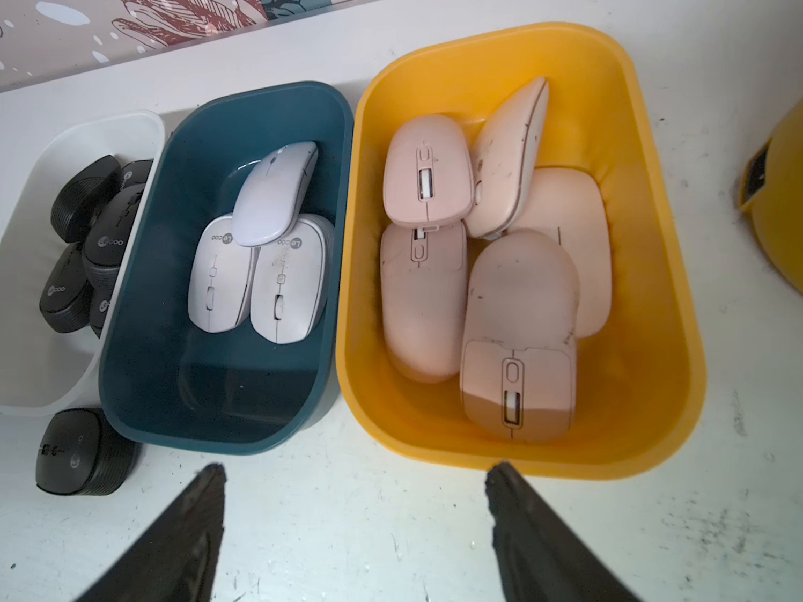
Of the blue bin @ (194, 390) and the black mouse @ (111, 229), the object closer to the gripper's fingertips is the blue bin.
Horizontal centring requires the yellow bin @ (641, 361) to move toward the left.
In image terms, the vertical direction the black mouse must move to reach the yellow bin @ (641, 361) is down.
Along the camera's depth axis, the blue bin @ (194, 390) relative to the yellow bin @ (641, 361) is farther.
